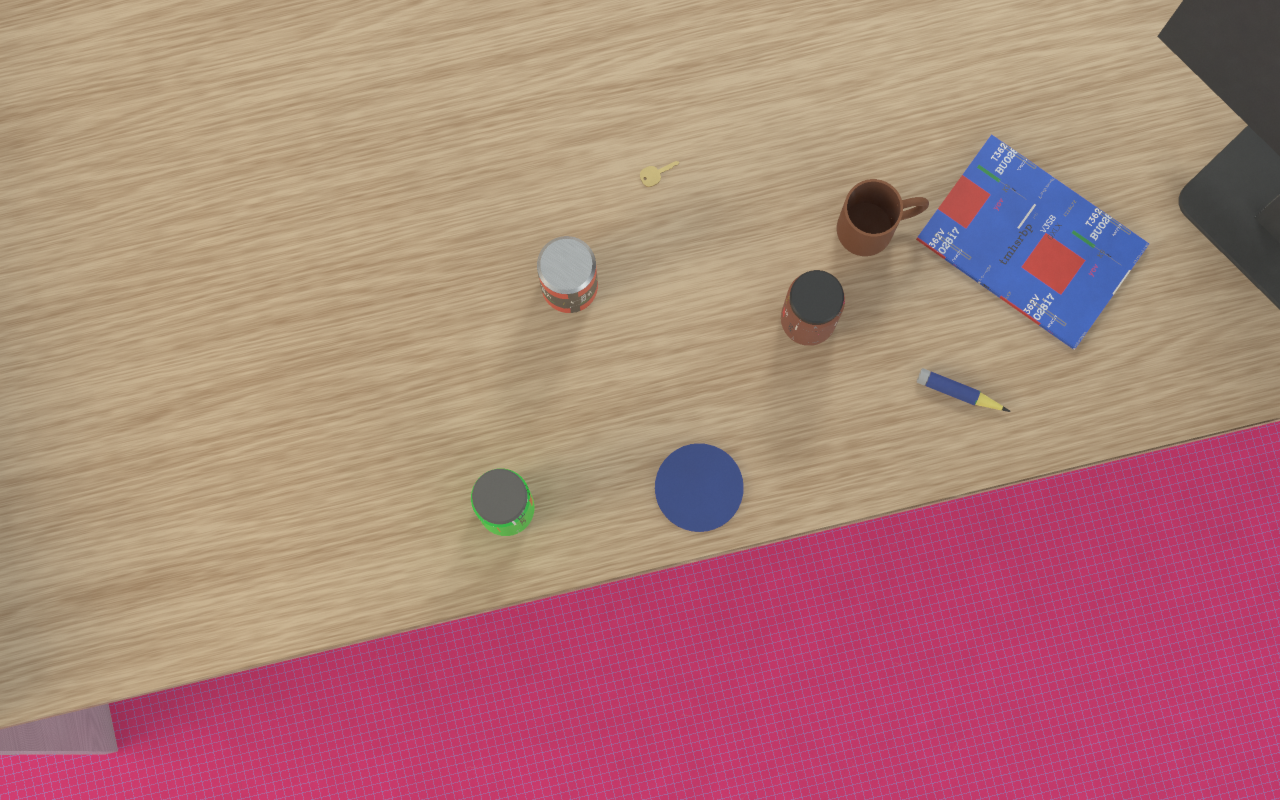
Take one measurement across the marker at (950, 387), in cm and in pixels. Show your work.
Real size ≈ 11.2 cm
Edge pixels: (919, 375), (1009, 411)
Apparent size = √((1009 − 919)² + (411 − 375)²) = 97 px
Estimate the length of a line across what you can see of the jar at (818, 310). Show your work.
Real size ≈ 6.3 cm
Edge pixels: (786, 296), (838, 319)
Apparent size = √((838 − 786)² + (319 − 296)²) = 57 px
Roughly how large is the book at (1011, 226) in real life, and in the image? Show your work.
Real size ≈ 22.1 cm
Edge pixels: (954, 187), (1111, 296)
Apparent size = √((1111 − 954)² + (296 − 187)²) = 191 px
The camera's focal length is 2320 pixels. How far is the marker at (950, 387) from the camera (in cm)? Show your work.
Depth = focal length × real size ÷ apparent size = 2320 × 11.2 ÷ 97 = 267.9 cm
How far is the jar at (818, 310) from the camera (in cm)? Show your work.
Depth = focal length × real size ÷ apparent size = 2320 × 6.3 ÷ 57 = 256.4 cm
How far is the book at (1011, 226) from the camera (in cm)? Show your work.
Depth = focal length × real size ÷ apparent size = 2320 × 22.1 ÷ 191 = 268.4 cm
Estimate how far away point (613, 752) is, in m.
3.510
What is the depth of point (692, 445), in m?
2.676
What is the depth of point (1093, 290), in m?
2.697
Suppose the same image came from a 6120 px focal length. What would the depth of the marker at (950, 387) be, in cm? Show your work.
Depth = focal length × real size ÷ apparent size = 6120 × 11.2 ÷ 97 = 706.6 cm
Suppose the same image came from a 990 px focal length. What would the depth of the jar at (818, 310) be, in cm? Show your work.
Depth = focal length × real size ÷ apparent size = 990 × 6.3 ÷ 57 = 109.4 cm
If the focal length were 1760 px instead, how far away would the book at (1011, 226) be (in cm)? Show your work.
Depth = focal length × real size ÷ apparent size = 1760 × 22.1 ÷ 191 = 203.6 cm
